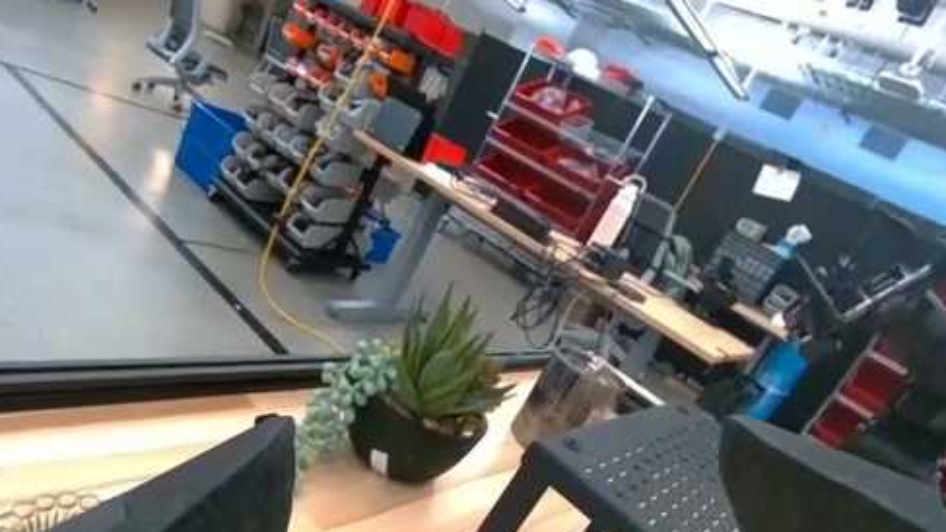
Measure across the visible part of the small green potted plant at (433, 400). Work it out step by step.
Physical span ≈ 12.0 cm
Edges: (391, 478), (473, 328)
Apparent span = √((473 - 391)² + (478 - 328)²) = 171 px
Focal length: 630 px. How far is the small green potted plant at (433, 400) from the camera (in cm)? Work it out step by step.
Distance from the camera = focal length × physical span / apparent span = 630 × 12.0 / 171 = 44.2 cm
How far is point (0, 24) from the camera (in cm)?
436.4
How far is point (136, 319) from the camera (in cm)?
218.1
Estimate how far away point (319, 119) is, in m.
3.133
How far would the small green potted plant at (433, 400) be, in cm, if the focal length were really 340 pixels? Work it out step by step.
Distance from the camera = focal length × physical span / apparent span = 340 × 12.0 / 171 = 23.9 cm
